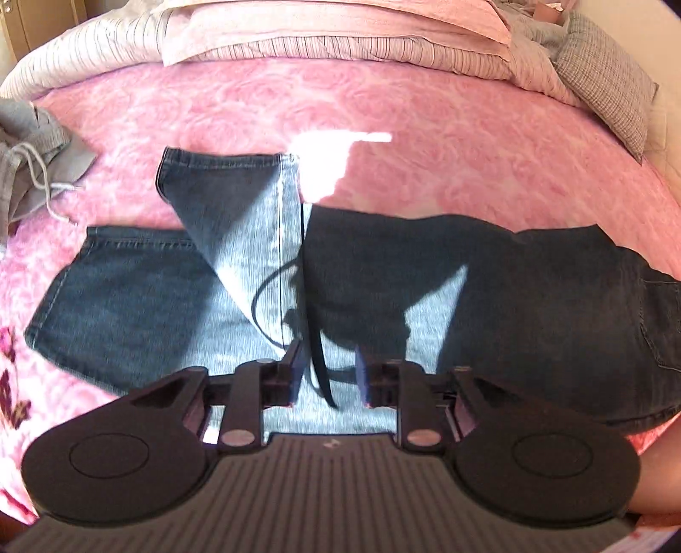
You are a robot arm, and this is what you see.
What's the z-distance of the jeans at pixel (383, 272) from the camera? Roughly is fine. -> approx. 28 centimeters
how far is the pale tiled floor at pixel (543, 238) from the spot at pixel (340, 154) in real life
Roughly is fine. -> I don't see any pale tiled floor in this image.
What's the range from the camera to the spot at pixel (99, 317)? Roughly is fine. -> approx. 24 centimeters
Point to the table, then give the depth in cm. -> I can't see the table here.
